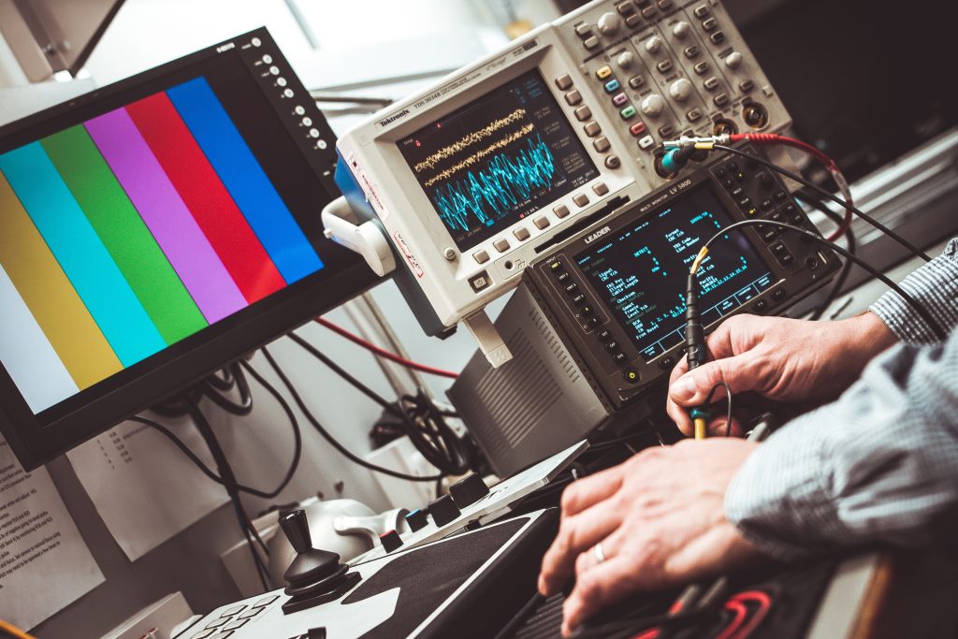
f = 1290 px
1. Width of the waveform monitor at (498, 160) please. Report lengths in cm.
13 cm.
2. How far from the waveform monitor at (498, 160) is the control panel at (657, 260), in cm?
15 cm.
3. The control panel at (657, 260) length, in cm?
21 cm.
